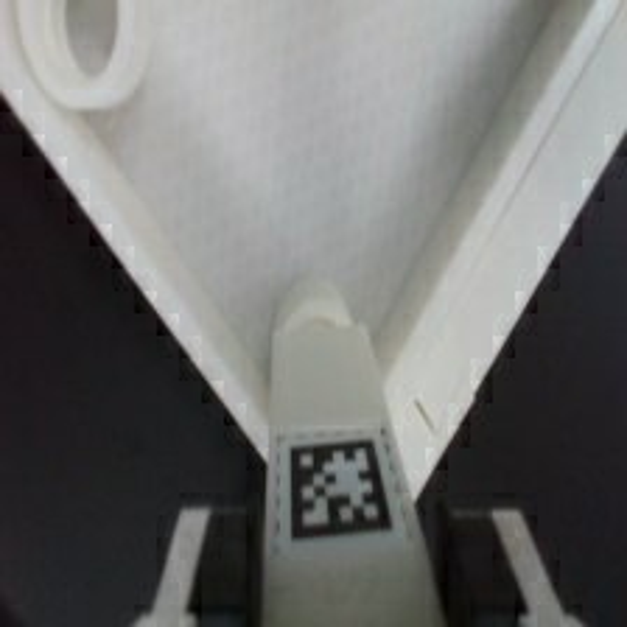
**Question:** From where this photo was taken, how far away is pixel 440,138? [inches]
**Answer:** About 7.0 in.

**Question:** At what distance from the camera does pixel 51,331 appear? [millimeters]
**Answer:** About 176 mm.

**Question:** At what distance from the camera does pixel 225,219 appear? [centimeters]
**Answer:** About 17.5 cm.

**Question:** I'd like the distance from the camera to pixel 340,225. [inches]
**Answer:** About 7.1 in.

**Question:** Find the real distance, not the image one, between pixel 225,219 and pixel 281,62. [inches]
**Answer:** About 1.6 in.

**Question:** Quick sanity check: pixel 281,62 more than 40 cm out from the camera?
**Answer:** No.

